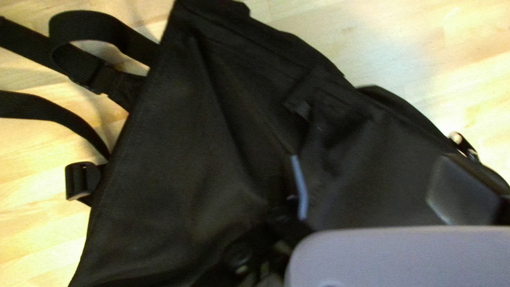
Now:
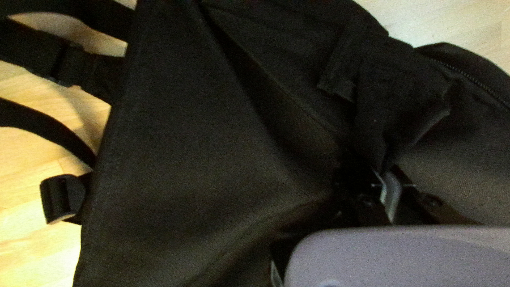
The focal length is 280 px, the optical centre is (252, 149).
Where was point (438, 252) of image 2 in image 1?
on the gripper
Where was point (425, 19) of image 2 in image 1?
[380, 22]
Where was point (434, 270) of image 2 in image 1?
on the gripper
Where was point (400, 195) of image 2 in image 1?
on the gripper
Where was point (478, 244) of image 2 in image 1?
on the gripper
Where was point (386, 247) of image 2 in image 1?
on the gripper
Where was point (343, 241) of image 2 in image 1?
on the gripper
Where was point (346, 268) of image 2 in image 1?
on the gripper
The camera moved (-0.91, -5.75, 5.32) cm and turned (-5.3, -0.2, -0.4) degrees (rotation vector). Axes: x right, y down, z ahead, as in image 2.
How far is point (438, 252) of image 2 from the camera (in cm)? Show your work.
Same point in image 1: it moves with the camera, so can't triangulate
Estimated depth ~ 7.3 cm
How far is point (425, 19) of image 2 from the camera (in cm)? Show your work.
Same point in image 1: (380, 22)
Lens distortion: small
Without the rotation = (380, 22) rotated by (5.3, 0.2, 0.4) degrees = (388, -10)
Disparity in x = 388 - 425 = -37 px
Pixels from centre = 388 - 252 = 136 px
Depth = (focal length * move right - pixels from centre * move ahead) / disparity = (280 * (-0.91) - 136 * 5.32) / (-37) = (-254.8 - 723.52) / (-37) = -978.32 / (-37) = 26.4 cm
